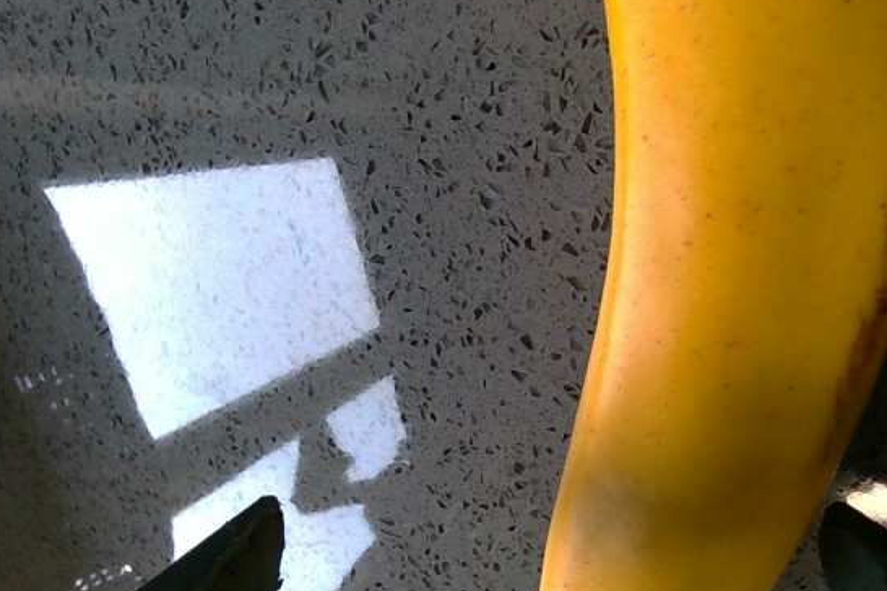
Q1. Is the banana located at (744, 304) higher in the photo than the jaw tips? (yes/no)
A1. Yes

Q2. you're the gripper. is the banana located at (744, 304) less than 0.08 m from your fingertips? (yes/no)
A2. Yes

